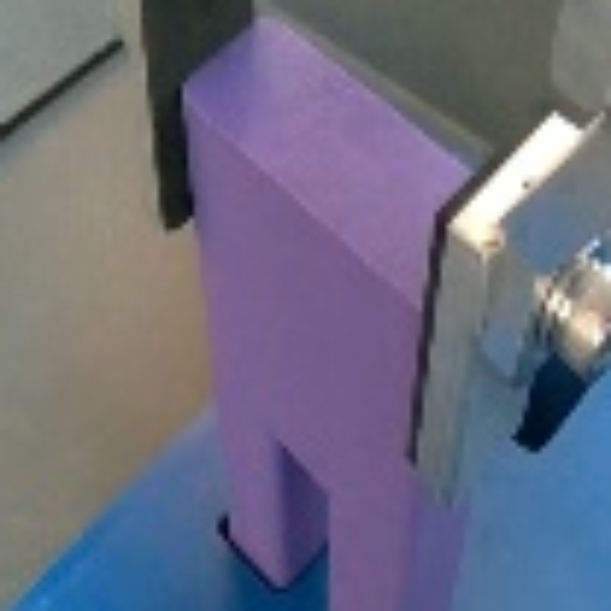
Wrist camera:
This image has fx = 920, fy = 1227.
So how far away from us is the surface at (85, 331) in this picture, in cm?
32.1
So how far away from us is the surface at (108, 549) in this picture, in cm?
21.3
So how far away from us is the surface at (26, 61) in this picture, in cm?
38.8
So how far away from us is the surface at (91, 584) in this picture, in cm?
20.8
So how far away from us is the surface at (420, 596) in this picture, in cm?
16.7
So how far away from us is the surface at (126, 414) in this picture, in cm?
30.0
